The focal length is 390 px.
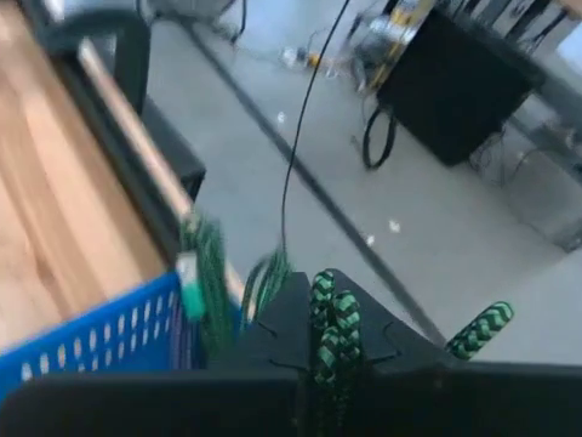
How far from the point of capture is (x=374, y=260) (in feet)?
4.98

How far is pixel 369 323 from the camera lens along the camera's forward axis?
0.07m

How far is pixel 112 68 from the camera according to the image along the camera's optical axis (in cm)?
35.9

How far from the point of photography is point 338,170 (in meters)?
1.76

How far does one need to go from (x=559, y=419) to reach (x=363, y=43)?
275.6 cm

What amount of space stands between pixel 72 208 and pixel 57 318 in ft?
0.26

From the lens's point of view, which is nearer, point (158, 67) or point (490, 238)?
point (158, 67)

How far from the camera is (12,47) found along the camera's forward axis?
321mm

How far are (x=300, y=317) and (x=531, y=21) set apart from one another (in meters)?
2.63

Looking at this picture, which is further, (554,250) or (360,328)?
(554,250)

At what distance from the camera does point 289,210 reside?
1504 millimetres

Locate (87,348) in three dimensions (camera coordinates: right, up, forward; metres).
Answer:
(-0.093, -0.059, 0.174)

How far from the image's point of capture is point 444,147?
211.1 cm

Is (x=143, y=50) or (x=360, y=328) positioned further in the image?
(x=143, y=50)

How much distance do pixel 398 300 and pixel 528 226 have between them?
1.11 m

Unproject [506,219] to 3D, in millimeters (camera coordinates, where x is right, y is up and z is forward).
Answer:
(1107, -3, 2059)

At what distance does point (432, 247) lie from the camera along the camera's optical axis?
1698mm
